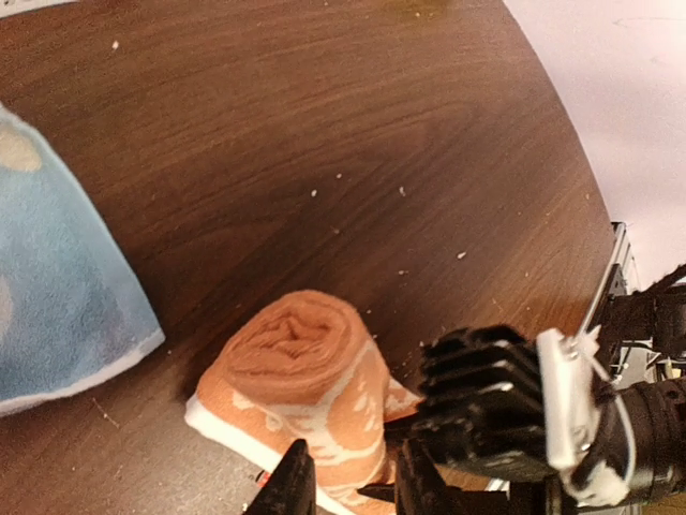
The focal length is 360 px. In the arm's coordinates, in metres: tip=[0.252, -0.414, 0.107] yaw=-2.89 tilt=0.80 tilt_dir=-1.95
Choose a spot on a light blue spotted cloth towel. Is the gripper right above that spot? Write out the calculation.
Light blue spotted cloth towel: at (77, 317)
Spot straight below the gripper: (312, 432)
Error right in the image ≈ -0.092 m
Error up in the image ≈ 0.036 m
Image right, in the arm's axes = (cos(yaw), sin(yaw)) = (cos(-2.89), sin(-2.89)) = (-0.969, -0.249)
Image up, in the arm's axes = (-sin(yaw), cos(yaw)) = (0.249, -0.969)
Move = error right * image right + error up * image up = -0.092 * (-0.969, -0.249) + 0.036 * (0.249, -0.969) = (0.098, -0.012) m
Target = tip + move = (0.252, -0.414) + (0.098, -0.012) = (0.350, -0.426) m
Distance to move = sqrt(0.098^2 + (-0.012)^2) = 0.099 m
Lined up (within 0.02 m)? 0.099 >= 0.02, so no
